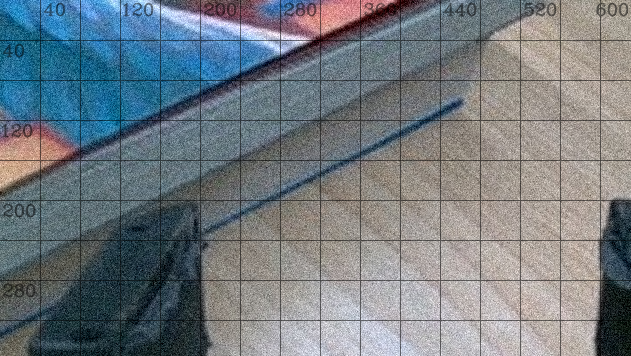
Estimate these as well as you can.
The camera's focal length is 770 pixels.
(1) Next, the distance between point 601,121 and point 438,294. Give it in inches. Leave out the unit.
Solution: 3.6
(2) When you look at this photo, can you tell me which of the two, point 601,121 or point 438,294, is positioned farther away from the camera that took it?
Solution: point 601,121
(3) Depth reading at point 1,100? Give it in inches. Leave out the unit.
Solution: 5.1
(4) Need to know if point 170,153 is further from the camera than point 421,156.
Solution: no
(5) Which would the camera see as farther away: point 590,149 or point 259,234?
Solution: point 590,149
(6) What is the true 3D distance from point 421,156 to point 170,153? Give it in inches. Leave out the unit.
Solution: 3.6
